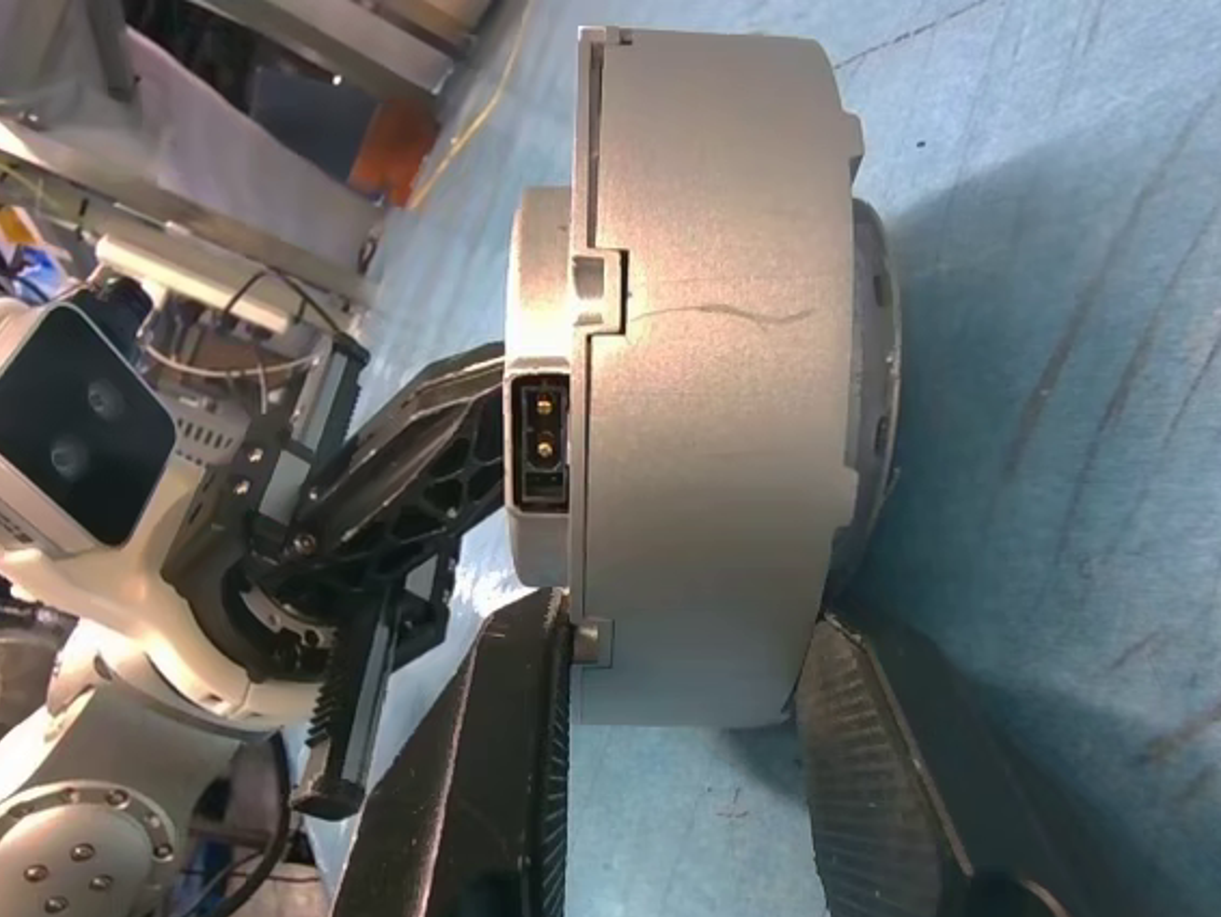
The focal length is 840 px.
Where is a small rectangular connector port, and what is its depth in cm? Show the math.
Pixel: (540, 393)
Edges: (540, 374), (540, 512)
Size in the image = 512 - 374 = 138 px
Real size ≈ 1.4 cm
Depth = focal length * real size / size in the image = 840 * 1.4 / 138 = 8.5 cm
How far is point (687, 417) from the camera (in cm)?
8.1
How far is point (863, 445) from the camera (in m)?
0.089
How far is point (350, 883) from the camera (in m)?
0.062
